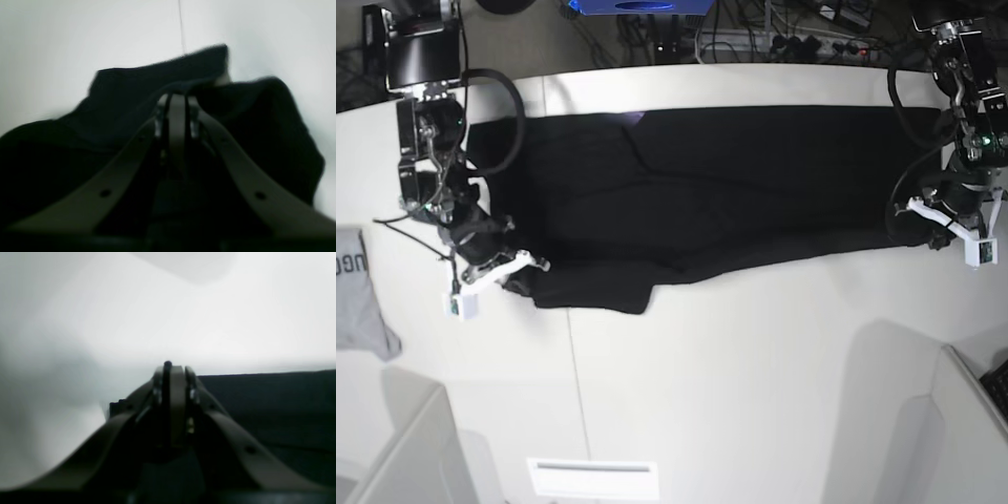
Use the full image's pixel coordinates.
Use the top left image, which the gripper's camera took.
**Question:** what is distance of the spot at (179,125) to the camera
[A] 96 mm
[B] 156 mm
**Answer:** [A]

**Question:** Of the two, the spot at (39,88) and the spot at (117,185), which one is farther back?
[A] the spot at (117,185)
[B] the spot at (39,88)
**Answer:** [B]

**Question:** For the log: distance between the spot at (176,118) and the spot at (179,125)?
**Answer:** 4 mm

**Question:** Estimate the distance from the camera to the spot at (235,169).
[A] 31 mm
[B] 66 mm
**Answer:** [B]

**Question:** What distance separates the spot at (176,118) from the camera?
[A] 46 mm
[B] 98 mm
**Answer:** [B]

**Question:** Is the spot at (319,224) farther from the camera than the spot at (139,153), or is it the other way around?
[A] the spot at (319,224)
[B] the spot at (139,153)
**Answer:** [B]

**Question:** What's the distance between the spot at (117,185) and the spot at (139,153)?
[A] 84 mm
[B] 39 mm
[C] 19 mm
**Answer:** [C]

